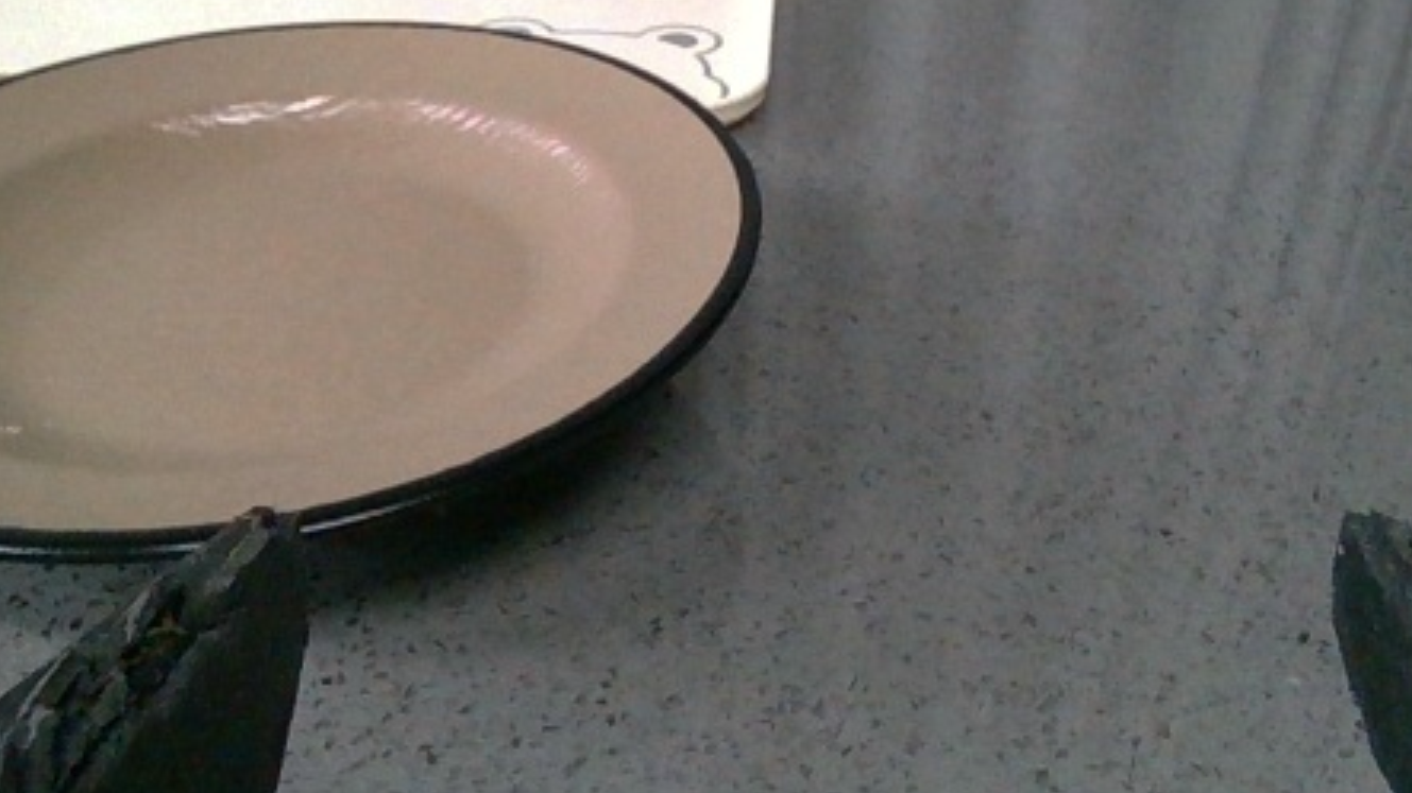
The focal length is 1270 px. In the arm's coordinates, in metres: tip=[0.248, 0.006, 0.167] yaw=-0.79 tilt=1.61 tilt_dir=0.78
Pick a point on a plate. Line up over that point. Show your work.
Plate: at (310, 272)
Spot straight below the gripper: below the image
Error right in the image ≈ -0.106 m
Error up in the image ≈ 0.205 m
Image right, in the arm's axes = (cos(yaw), sin(yaw)) = (cos(-0.79), sin(-0.79)) = (0.704, -0.710)
Image up, in the arm's axes = (-sin(yaw), cos(yaw)) = (0.710, 0.704)
Move = error right × image right + error up × image up = -0.106 × (0.704, -0.710) + 0.205 × (0.710, 0.704) = (0.071, 0.220) m
Goal = tip + move = (0.248, 0.006) + (0.071, 0.220) = (0.319, 0.226) m
Length of the move = √(0.071² + 0.220²) = 0.231 m
Lined up to begin with (within 0.02 m)? 0.231 ≥ 0.02, so no
